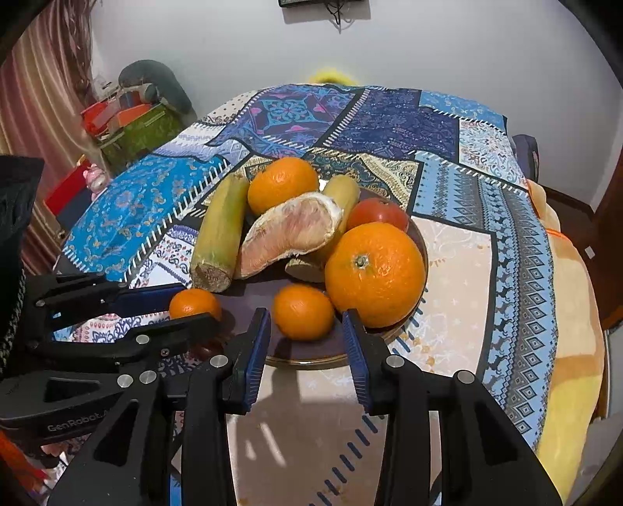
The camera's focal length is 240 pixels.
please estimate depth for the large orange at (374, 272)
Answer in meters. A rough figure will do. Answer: 0.12
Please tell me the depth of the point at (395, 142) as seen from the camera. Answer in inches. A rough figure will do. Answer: 12
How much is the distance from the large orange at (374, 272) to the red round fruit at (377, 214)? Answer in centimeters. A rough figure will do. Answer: 6
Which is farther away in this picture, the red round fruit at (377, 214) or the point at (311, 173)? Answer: point at (311, 173)
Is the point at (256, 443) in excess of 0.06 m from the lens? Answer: Yes.
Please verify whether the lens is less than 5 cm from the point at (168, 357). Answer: No.
